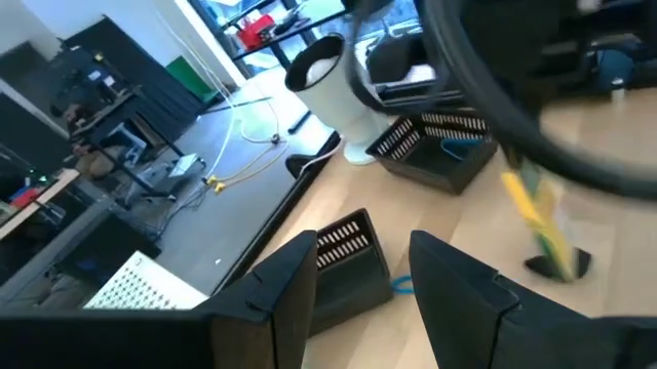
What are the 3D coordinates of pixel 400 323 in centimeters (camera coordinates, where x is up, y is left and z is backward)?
(-13.8, -7.0, -33.6)

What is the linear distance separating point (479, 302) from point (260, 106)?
13.596ft

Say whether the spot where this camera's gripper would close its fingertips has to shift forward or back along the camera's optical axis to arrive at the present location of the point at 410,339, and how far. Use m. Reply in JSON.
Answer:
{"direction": "forward", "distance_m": 0.210}

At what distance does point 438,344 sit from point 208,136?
4437 mm

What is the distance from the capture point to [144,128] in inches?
143.71

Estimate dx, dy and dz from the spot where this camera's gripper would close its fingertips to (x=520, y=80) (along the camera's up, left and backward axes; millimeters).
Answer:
(78, -94, -72)

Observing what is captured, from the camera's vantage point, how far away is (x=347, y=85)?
470 mm

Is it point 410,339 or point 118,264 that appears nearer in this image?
point 410,339

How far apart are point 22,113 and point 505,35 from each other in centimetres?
448.8

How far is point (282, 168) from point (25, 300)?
2160 millimetres

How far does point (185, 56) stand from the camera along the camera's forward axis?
177.54 inches

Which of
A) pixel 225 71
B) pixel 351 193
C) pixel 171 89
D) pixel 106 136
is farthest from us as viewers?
pixel 225 71

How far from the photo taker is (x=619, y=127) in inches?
14.38

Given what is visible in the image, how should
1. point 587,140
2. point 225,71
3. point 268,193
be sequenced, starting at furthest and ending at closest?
1. point 225,71
2. point 268,193
3. point 587,140

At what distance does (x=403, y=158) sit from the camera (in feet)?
1.693

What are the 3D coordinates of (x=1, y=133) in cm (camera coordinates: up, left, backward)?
(47.6, 290.9, -290.4)

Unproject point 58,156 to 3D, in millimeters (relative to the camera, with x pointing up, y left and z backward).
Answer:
(315, 2743, -3294)

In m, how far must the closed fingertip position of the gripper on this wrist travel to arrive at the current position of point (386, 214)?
0.354

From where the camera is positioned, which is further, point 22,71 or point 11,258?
point 22,71

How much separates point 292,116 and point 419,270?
3258 mm

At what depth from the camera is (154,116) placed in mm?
4094

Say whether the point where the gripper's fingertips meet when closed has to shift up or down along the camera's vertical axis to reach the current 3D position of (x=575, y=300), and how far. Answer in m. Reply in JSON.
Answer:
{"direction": "down", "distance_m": 0.075}

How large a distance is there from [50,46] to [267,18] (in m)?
3.022

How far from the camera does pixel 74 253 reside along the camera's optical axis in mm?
2305

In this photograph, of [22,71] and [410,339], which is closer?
[410,339]

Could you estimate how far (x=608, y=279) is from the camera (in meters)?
0.272

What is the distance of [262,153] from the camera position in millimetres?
2989
